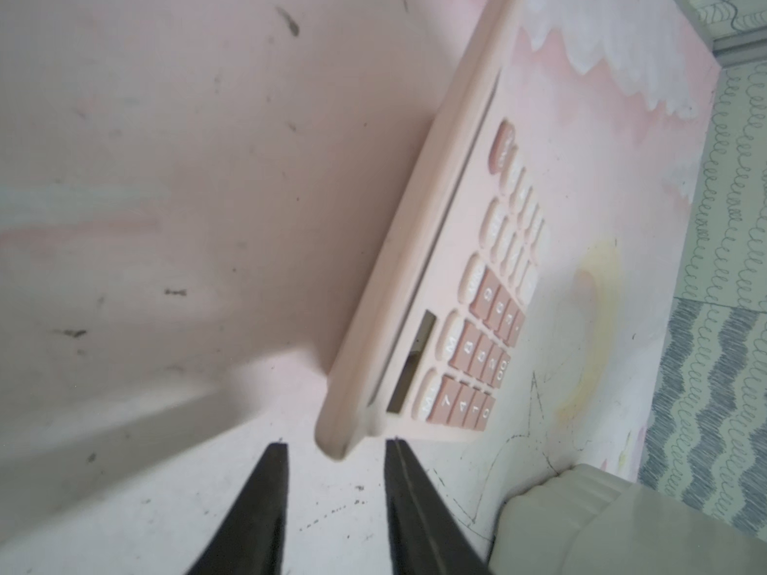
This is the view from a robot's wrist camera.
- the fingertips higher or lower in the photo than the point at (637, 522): higher
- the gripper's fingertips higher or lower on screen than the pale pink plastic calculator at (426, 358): lower
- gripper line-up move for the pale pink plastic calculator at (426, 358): right by 0.03 m and up by 0.02 m
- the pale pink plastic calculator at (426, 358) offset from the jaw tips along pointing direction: 0.02 m
